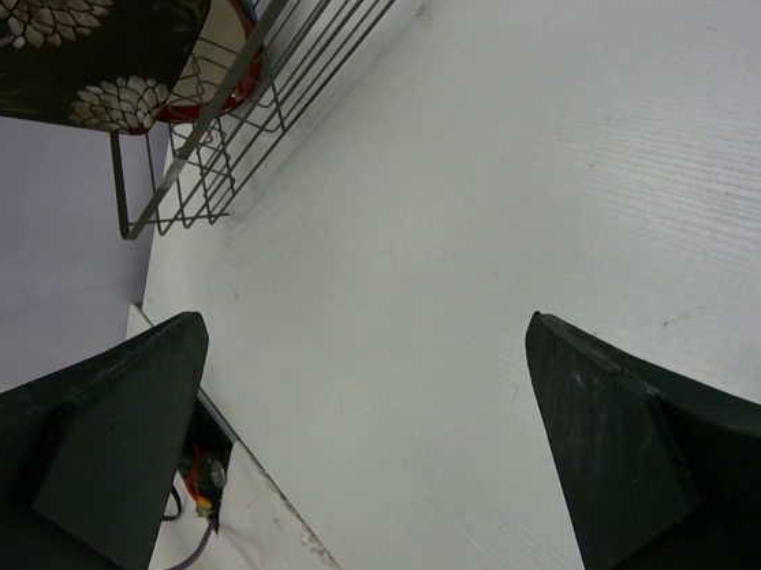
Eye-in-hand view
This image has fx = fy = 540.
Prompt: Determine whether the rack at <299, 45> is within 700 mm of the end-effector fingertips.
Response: yes

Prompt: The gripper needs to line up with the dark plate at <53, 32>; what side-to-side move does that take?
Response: 255 mm to the left

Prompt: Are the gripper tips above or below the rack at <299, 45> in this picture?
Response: below

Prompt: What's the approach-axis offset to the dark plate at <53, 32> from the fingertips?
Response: 335 mm

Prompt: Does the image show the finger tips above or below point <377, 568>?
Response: above

